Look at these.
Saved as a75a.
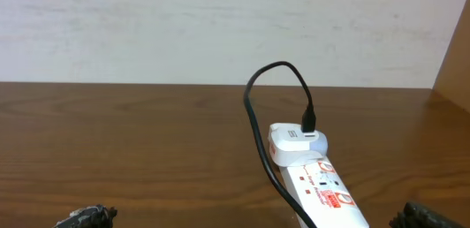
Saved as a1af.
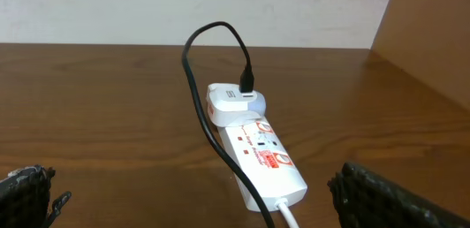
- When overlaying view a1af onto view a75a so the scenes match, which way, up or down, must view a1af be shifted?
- Down.
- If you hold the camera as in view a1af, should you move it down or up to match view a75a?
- Up.
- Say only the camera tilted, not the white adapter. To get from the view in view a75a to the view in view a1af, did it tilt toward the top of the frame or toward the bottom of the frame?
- Toward the bottom of the frame.
